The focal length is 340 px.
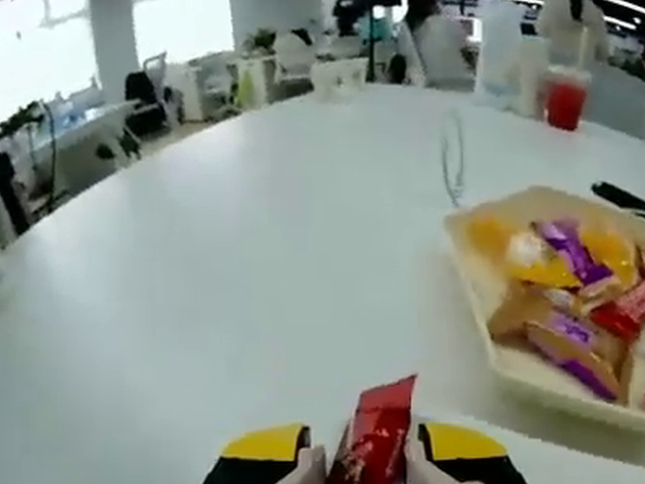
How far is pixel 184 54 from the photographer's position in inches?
166.51

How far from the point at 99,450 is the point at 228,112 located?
4483mm

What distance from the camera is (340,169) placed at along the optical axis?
0.370m

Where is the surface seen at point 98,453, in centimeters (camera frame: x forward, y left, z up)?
(12.4, 12.1, -10.4)

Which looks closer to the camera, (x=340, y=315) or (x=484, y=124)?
(x=340, y=315)

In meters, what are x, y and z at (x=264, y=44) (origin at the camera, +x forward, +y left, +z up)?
(3.477, 0.732, 2.275)

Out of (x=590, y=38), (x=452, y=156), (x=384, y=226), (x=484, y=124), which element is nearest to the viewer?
(x=384, y=226)

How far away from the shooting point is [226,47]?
15.311 ft

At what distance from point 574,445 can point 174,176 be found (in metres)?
0.475

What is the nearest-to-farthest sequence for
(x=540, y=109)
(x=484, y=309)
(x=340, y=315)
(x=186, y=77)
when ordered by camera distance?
(x=484, y=309) → (x=340, y=315) → (x=540, y=109) → (x=186, y=77)

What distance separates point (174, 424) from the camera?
0.141m

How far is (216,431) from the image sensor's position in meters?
0.138

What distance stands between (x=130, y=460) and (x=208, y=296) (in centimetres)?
11.8

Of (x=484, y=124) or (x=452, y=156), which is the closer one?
(x=452, y=156)

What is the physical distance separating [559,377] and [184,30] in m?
5.492

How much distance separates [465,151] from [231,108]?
4140 millimetres

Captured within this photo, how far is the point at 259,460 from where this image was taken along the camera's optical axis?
77 mm

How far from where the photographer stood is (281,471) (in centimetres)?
7.3

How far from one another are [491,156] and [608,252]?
24.0 cm

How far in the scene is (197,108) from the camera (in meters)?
4.044

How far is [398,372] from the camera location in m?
0.155

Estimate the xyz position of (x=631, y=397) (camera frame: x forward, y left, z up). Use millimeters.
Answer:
(104, -148, -74)

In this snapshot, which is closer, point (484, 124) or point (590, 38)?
point (484, 124)
